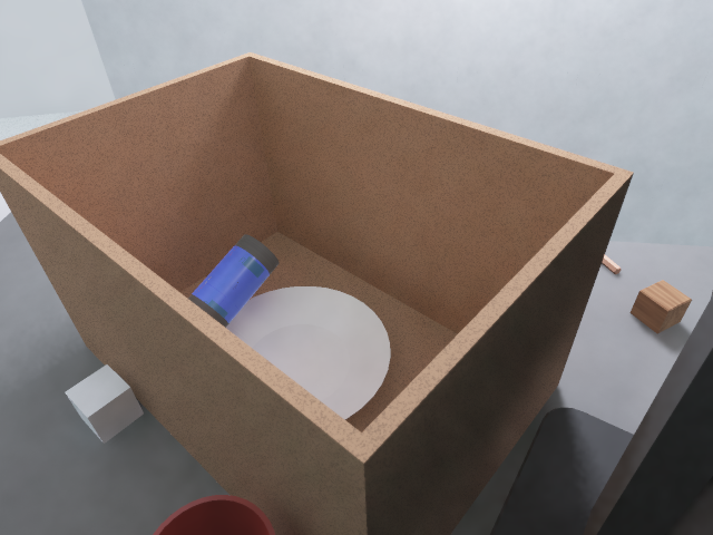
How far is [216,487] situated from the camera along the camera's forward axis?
41.2cm

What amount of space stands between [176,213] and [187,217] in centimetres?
1.5

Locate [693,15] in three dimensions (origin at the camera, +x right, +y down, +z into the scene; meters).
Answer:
(0.487, -0.364, 0.756)

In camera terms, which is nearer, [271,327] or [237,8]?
[271,327]

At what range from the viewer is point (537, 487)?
39.3cm

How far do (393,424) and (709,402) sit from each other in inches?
4.96

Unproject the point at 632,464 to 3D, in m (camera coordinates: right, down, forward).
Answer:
(0.144, 0.103, 0.273)

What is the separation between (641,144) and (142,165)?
0.803 metres

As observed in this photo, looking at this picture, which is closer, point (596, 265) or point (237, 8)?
point (596, 265)

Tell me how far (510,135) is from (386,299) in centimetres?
24.1

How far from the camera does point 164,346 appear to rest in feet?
0.993

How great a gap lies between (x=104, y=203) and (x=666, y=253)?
0.605 meters

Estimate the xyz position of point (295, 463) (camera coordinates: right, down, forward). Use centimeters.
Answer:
(-2.8, 9.1, 24.5)

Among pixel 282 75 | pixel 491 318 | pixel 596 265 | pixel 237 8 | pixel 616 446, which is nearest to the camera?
pixel 491 318

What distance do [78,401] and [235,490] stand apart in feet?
0.519

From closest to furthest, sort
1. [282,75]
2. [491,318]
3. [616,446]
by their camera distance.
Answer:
[491,318]
[616,446]
[282,75]

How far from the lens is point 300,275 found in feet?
1.955

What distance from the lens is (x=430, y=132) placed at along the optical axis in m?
0.414

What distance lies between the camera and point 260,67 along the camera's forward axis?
518 millimetres

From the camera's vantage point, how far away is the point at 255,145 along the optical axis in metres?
0.575

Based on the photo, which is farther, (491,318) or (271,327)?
(271,327)

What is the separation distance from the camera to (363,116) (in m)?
0.456

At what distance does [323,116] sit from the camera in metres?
0.491
